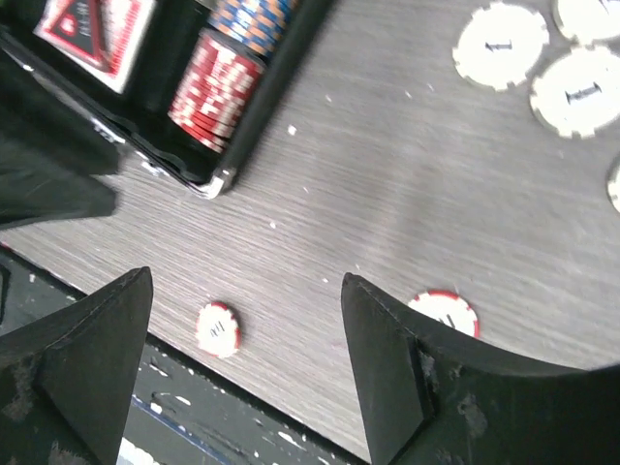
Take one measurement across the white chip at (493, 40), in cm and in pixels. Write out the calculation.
Physical size ~ 3.7 cm
Edge pixels: (467, 25), (534, 64)
Size in pixels = sqrt((534 - 467)**2 + (64 - 25)**2) = 78 px
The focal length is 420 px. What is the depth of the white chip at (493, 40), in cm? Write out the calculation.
Depth = focal length * physical size / size in pixels = 420 * 3.7 / 78 = 19.9 cm
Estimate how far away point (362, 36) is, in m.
0.233
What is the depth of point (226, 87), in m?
0.229
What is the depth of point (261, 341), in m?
0.301
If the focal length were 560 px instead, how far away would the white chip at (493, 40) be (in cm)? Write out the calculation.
Depth = focal length * physical size / size in pixels = 560 * 3.7 / 78 = 26.6 cm
